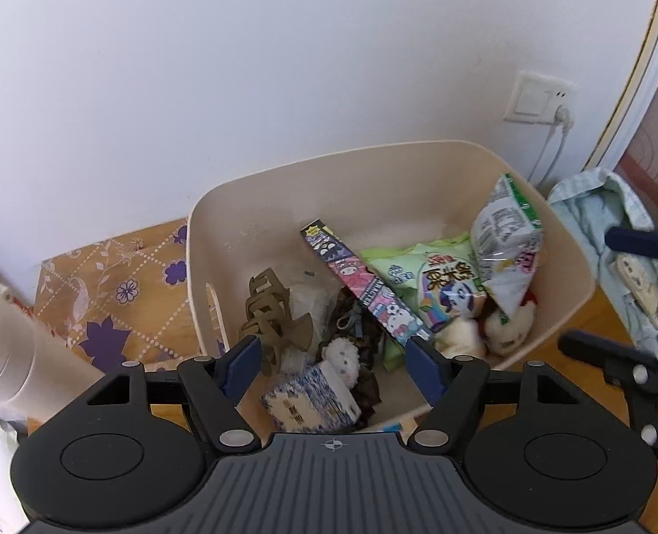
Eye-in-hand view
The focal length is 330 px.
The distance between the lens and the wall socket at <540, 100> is 15 in.
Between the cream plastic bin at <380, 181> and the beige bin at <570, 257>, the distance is 8 in.
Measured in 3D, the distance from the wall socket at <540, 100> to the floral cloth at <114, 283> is 25 in.
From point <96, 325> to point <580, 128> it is 31 in.
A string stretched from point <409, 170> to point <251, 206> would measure 6 in.
